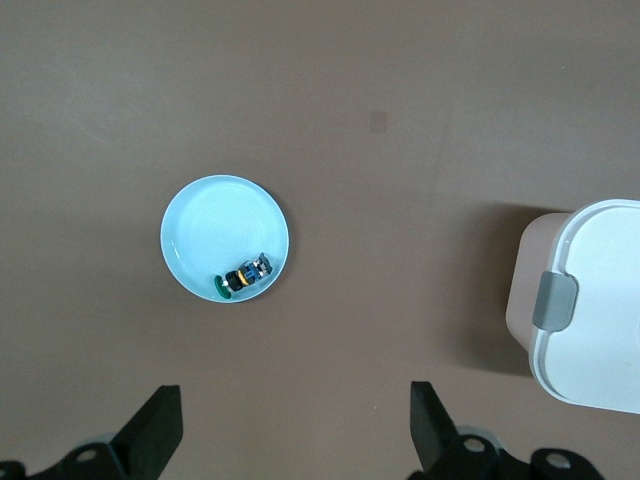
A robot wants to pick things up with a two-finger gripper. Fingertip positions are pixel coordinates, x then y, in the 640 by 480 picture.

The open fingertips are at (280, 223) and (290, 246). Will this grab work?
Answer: No

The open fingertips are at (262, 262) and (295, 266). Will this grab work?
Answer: No

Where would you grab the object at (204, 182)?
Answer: [[236, 259], [257, 300]]

